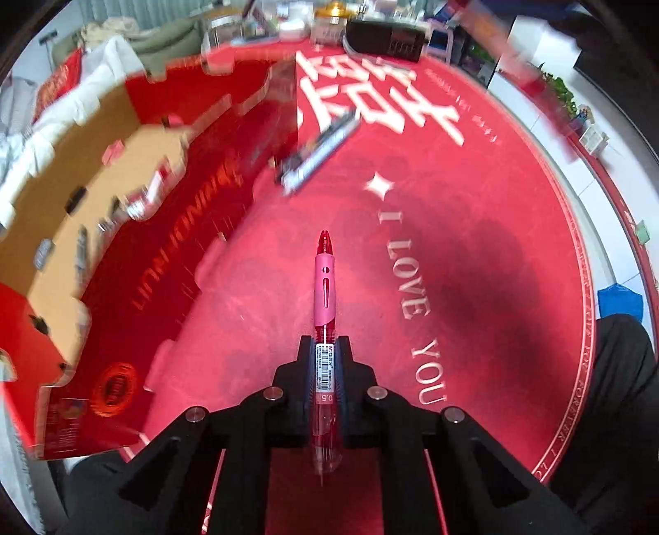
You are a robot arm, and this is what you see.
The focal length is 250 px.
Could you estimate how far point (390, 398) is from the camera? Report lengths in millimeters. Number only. 74
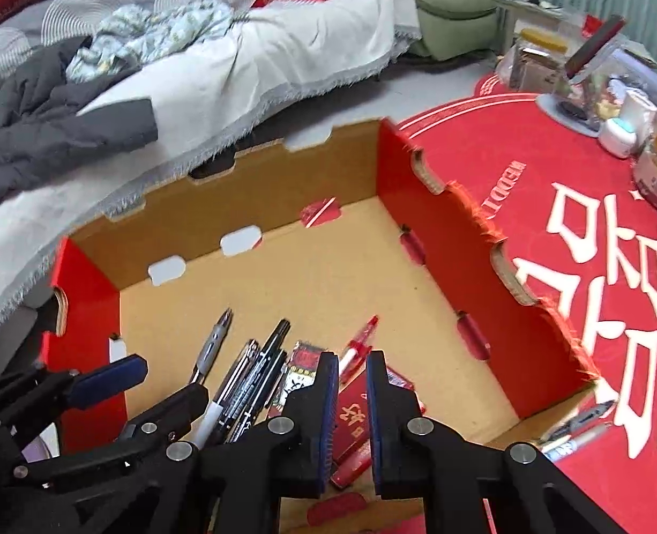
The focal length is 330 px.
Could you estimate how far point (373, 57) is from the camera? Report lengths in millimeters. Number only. 1102
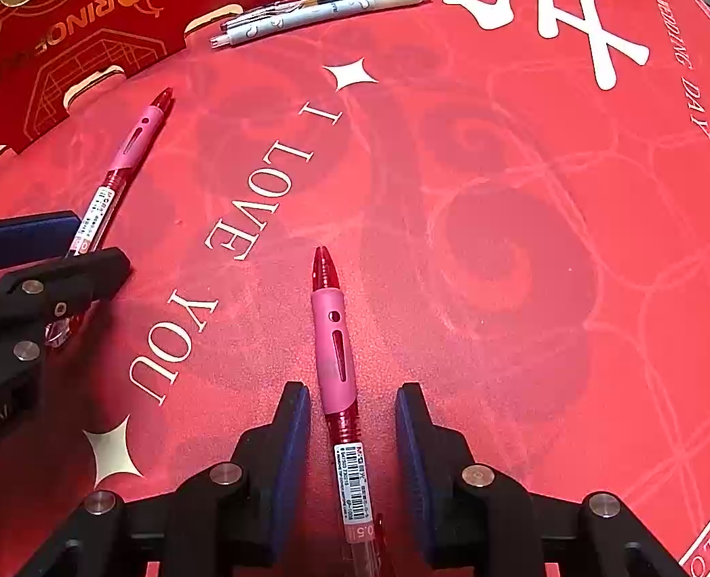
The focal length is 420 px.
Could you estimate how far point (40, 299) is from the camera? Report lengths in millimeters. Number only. 92
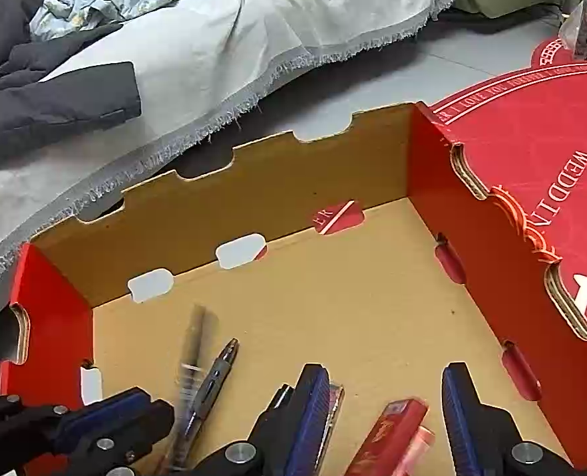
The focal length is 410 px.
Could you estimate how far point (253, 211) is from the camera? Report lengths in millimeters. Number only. 287
